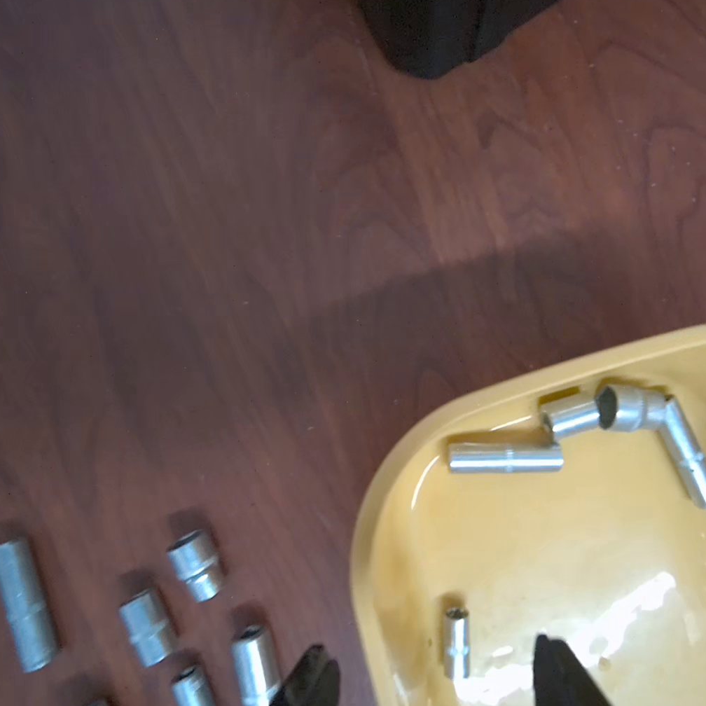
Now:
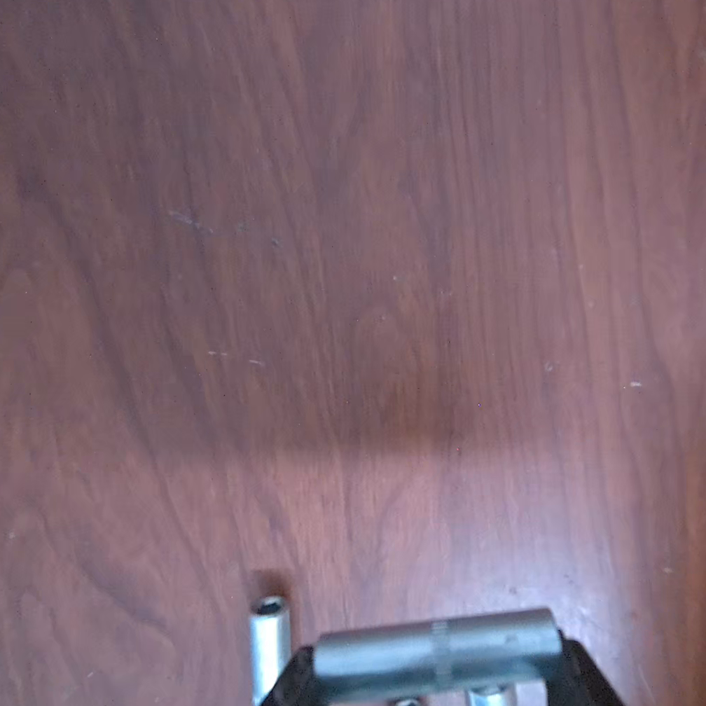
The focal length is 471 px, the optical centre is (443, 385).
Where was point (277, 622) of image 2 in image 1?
[13, 549]
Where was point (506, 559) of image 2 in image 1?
[188, 454]
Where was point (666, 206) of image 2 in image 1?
[229, 182]
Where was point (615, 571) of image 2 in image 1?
[272, 439]
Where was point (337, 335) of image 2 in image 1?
[21, 327]
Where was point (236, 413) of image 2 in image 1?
out of view
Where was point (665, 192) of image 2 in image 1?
[225, 173]
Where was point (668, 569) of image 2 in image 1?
[309, 425]
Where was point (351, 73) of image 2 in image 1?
out of view
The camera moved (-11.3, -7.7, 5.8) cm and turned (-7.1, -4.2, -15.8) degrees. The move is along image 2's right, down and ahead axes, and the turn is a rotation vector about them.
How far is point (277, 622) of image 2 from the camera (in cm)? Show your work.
Match in image 1: (13, 549)
Lens distortion: small, but non-square pixels can throw off triangulation
Estimated depth ≈ 14.3 cm
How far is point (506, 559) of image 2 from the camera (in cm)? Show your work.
Match in image 1: (188, 454)
Lens distortion: small, but non-square pixels can throw off triangulation
Estimated depth ≈ 14.9 cm
